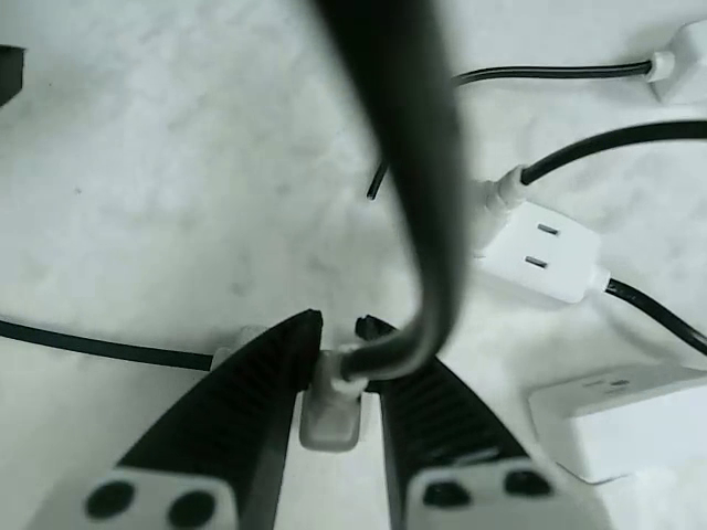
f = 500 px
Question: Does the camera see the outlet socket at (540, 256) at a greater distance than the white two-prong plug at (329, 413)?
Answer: yes

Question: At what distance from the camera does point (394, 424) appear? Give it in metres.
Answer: 0.097m

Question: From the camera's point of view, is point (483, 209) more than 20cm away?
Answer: no

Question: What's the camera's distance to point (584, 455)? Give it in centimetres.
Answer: 13.5cm

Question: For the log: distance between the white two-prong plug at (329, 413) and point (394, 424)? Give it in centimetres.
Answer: 2.7cm

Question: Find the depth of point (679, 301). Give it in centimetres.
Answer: 17.6cm

